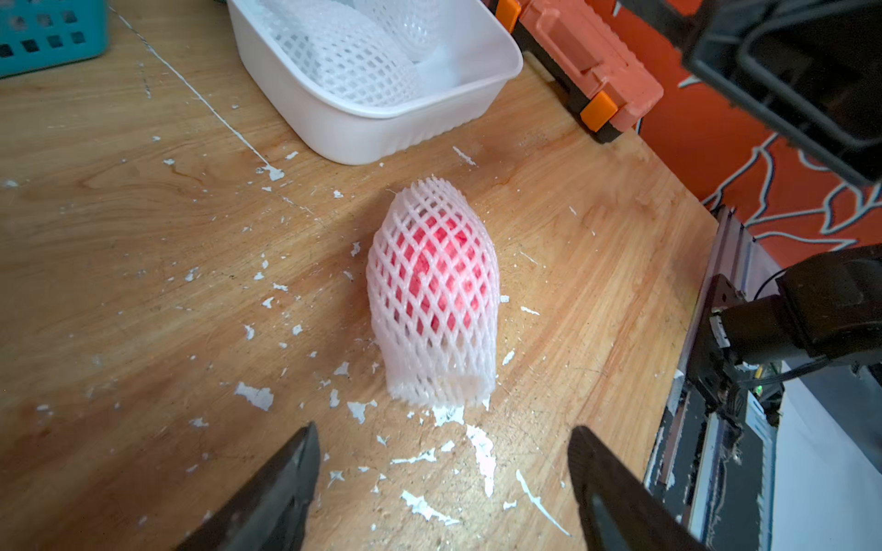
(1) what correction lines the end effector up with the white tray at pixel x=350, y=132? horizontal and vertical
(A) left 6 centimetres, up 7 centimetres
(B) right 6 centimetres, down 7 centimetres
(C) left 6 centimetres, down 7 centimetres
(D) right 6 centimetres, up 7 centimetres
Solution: A
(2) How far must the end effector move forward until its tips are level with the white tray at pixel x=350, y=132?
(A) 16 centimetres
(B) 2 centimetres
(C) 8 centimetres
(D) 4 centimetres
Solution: A
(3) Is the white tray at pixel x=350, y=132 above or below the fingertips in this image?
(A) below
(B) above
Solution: B
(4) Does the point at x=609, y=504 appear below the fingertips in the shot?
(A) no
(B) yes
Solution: B
